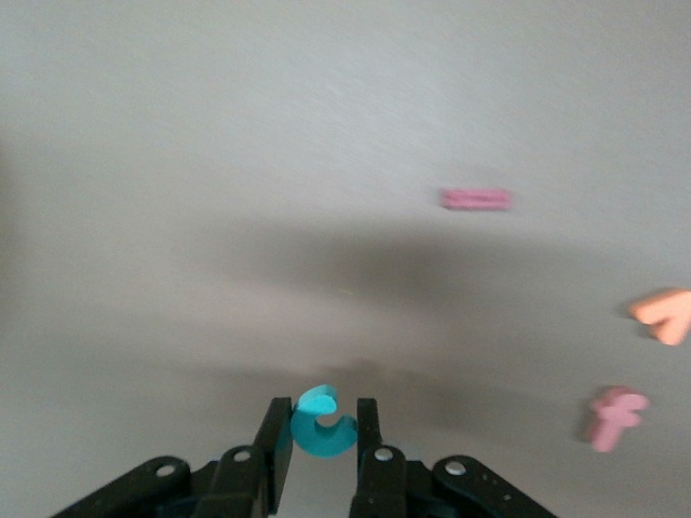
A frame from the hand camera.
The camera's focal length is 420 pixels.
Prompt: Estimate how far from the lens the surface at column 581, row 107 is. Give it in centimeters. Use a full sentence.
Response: Measured from the camera, the surface at column 581, row 107 is 17.6 centimeters away.

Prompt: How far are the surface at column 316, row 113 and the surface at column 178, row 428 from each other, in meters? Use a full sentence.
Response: The 3D distance between the surface at column 316, row 113 and the surface at column 178, row 428 comes to 0.179 meters.

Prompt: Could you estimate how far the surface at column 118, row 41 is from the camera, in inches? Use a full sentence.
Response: Measured from the camera, the surface at column 118, row 41 is 7.4 inches away.

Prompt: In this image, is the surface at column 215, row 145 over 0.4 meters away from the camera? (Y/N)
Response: N

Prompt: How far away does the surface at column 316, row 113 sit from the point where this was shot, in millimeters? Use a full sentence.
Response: The z-distance from the camera to the surface at column 316, row 113 is 187 millimeters.

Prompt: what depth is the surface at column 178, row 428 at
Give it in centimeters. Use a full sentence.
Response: The camera sees the surface at column 178, row 428 at a depth of 22.5 centimeters.

